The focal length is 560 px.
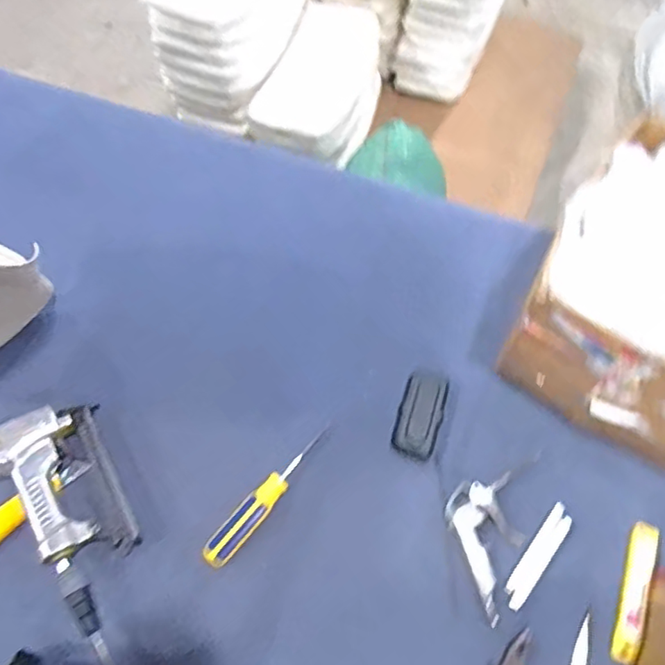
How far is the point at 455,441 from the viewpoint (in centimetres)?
67.7

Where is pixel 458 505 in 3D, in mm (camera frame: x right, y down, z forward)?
(145, 199, 641)

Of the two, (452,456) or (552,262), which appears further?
(452,456)

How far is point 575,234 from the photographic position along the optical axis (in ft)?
1.889

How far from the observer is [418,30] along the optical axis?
1579mm

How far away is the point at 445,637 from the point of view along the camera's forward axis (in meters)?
0.594

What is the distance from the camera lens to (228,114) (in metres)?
1.444

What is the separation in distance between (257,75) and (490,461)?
1131 mm

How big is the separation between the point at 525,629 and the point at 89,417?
55.3cm

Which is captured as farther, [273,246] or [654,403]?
[273,246]

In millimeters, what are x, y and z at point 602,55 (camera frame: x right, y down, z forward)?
(1044, -1069, 2159)

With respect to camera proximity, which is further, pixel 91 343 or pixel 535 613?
pixel 91 343

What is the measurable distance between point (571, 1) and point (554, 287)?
2.155 m

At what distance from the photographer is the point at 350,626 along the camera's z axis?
0.608 metres

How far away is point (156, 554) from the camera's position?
0.638 meters

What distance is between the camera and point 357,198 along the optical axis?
2.700 ft

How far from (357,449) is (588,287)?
31.6 cm

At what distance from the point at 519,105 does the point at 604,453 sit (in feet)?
5.411

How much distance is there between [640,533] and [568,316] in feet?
0.924

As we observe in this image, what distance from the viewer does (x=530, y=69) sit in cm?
190.7

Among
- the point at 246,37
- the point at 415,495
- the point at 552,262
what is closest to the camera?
the point at 552,262

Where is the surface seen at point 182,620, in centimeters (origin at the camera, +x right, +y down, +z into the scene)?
(-16.0, 30.8, 59.6)

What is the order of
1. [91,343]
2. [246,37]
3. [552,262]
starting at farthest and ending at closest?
[246,37], [91,343], [552,262]
